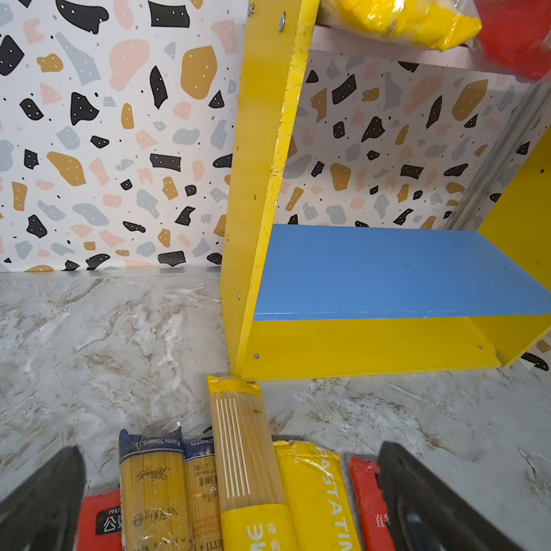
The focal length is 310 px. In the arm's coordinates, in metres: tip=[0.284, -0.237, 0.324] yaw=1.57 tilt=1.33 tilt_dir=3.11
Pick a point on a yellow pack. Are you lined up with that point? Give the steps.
Yellow pack: at (317, 498)
Going straight down, the gripper lands: below the image
Error right in the image ≈ 0.139 m
Error up in the image ≈ 0.085 m
Image right, in the arm's axes = (cos(yaw), sin(yaw)) = (cos(1.57), sin(1.57)) = (0.001, 1.000)
Image up, in the arm's axes = (-sin(yaw), cos(yaw)) = (-1.000, 0.001)
Move = error right × image right + error up × image up = 0.139 × (0.001, 1.000) + 0.085 × (-1.000, 0.001) = (-0.085, 0.139) m
Goal = tip + move = (0.284, -0.237) + (-0.085, 0.139) = (0.199, -0.098) m
Distance to move = √((-0.085)² + 0.139²) = 0.163 m
Lined up (within 0.02 m)? 0.163 ≥ 0.02, so no
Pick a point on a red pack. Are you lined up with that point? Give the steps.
Red pack: at (363, 469)
Going straight down, the gripper lands: below the image
Error right in the image ≈ 0.206 m
Error up in the image ≈ 0.117 m
Image right, in the arm's axes = (cos(yaw), sin(yaw)) = (cos(1.57), sin(1.57)) = (0.001, 1.000)
Image up, in the arm's axes = (-sin(yaw), cos(yaw)) = (-1.000, 0.001)
Move = error right × image right + error up × image up = 0.206 × (0.001, 1.000) + 0.117 × (-1.000, 0.001) = (-0.117, 0.206) m
Goal = tip + move = (0.284, -0.237) + (-0.117, 0.206) = (0.167, -0.031) m
Distance to move = √((-0.117)² + 0.206²) = 0.237 m
Lined up (within 0.02 m)? 0.237 ≥ 0.02, so no
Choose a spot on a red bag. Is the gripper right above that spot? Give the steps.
Red bag: at (549, 39)
Going straight down, the gripper lands: below the image
Error right in the image ≈ 0.188 m
Error up in the image ≈ 0.202 m
Image right, in the arm's axes = (cos(yaw), sin(yaw)) = (cos(1.57), sin(1.57)) = (0.001, 1.000)
Image up, in the arm's axes = (-sin(yaw), cos(yaw)) = (-1.000, 0.001)
Move = error right × image right + error up × image up = 0.188 × (0.001, 1.000) + 0.202 × (-1.000, 0.001) = (-0.202, 0.188) m
Goal = tip + move = (0.284, -0.237) + (-0.202, 0.188) = (0.082, -0.049) m
Distance to move = √((-0.202)² + 0.188²) = 0.276 m
Lined up (within 0.02 m)? 0.276 ≥ 0.02, so no
